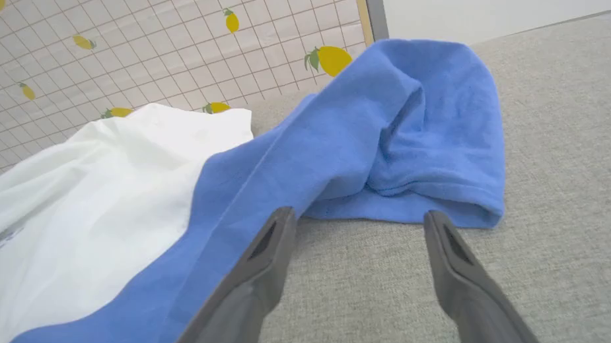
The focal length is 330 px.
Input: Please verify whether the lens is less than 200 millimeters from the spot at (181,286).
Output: Yes.
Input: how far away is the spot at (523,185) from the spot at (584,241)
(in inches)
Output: 1.6 inches.
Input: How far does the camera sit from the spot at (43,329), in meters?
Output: 0.176 meters.
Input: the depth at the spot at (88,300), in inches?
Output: 7.3 inches.
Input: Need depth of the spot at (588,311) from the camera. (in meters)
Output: 0.105 meters.
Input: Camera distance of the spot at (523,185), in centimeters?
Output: 15.6 centimeters.
